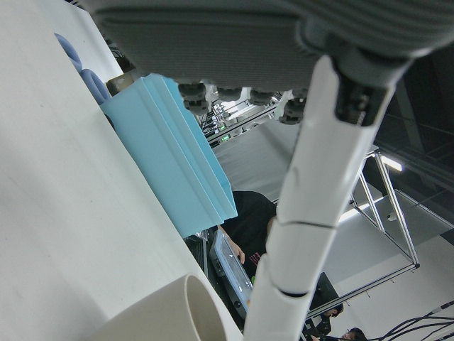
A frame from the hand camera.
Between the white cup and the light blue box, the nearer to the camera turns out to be the white cup.
